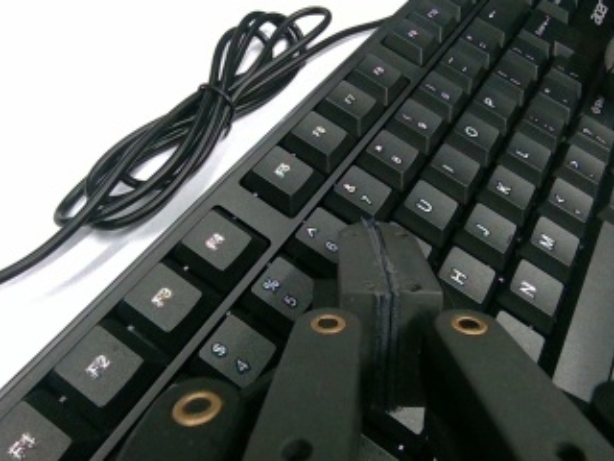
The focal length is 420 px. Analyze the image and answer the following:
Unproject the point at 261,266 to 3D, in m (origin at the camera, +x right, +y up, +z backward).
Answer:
(-0.012, -0.009, -0.112)

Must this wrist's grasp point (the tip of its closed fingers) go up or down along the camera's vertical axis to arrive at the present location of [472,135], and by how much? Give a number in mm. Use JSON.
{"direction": "up", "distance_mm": 40}

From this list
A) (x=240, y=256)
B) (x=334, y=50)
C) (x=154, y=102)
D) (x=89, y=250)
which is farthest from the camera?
(x=334, y=50)

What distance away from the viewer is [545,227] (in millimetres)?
126

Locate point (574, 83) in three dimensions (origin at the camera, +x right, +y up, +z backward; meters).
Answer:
(0.109, 0.060, -0.162)

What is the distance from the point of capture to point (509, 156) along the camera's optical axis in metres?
0.138

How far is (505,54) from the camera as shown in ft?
0.544

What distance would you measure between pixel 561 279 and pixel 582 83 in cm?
9.5

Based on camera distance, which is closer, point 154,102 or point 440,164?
point 440,164

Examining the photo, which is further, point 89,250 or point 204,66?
point 204,66

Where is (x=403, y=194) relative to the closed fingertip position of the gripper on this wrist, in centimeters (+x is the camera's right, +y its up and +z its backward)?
(1.4, 1.9, -2.0)

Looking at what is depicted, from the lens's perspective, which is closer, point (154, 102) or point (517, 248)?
point (517, 248)

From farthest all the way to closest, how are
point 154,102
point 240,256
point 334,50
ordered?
point 334,50, point 154,102, point 240,256

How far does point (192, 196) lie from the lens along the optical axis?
141 mm

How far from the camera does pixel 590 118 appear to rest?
0.501 ft

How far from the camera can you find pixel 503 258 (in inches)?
4.71

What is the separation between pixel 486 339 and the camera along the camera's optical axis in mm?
63

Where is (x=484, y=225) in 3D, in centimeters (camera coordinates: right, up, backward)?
(5.4, 0.1, -12.3)

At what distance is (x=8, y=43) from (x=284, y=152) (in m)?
0.126

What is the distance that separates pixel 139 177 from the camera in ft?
0.463

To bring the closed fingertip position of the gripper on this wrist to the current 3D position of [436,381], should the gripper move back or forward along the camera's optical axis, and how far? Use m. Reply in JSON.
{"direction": "back", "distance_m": 0.046}

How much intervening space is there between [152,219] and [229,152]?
3.6 centimetres

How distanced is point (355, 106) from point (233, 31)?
66mm

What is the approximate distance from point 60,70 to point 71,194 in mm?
61

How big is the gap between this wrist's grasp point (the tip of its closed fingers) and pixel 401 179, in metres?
0.031

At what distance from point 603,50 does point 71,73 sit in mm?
225

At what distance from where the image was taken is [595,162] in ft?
0.466
